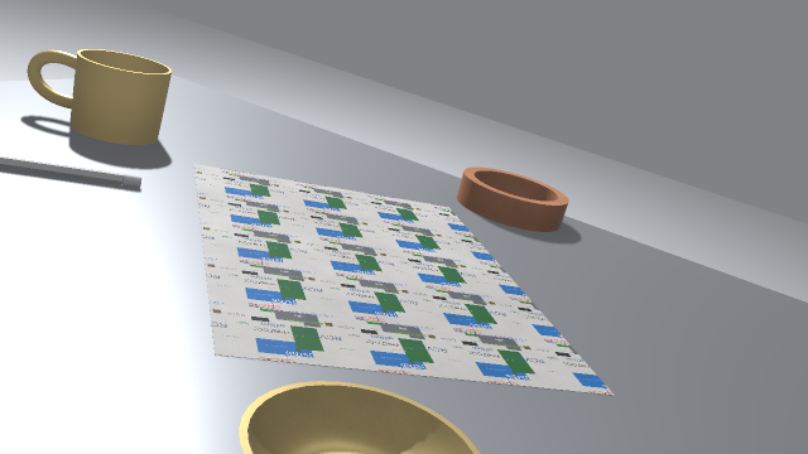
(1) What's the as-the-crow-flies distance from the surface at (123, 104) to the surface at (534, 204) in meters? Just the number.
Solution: 0.33
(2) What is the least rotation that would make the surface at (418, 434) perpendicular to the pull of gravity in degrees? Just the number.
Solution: 50
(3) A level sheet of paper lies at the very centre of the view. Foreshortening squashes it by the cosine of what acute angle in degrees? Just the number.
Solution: 73
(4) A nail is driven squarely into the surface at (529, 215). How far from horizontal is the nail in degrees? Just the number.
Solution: 0
